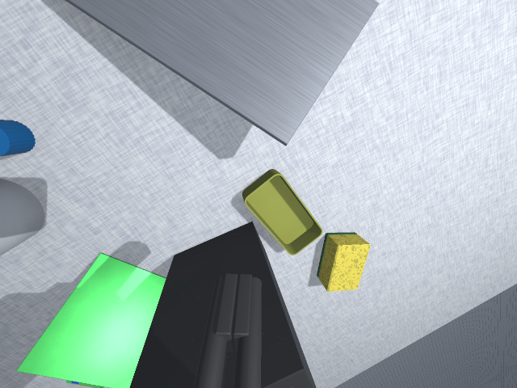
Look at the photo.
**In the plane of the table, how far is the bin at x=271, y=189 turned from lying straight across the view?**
53 deg

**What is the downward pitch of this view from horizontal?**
68 deg

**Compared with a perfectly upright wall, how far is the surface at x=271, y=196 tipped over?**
90 deg

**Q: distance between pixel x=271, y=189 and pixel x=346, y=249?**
14.6 centimeters

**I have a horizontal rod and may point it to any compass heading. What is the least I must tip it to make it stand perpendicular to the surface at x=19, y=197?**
1 deg

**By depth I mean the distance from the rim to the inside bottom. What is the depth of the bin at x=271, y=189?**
2.7 centimeters

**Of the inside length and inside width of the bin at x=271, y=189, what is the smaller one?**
5.8 centimeters

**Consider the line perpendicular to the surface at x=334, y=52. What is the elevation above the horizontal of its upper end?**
72 deg

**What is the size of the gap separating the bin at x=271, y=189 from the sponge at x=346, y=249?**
2.9 centimeters

